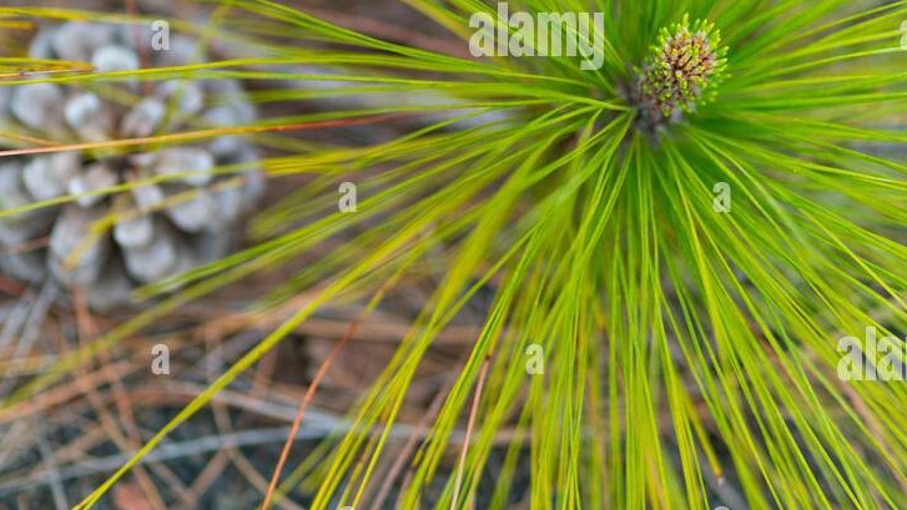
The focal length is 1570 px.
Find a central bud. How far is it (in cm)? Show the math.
Pixel: (678, 72)
Edges: (639, 126), (712, 26)
Size in the image = √((712 - 639)² + (126 - 26)²) = 124 px
Real size ≈ 3.2 cm
Depth = focal length × real size / size in the image = 1570 × 3.2 / 124 = 40.5 cm
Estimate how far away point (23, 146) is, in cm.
53.0
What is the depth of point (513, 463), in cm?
54.9
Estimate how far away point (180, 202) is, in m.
0.521
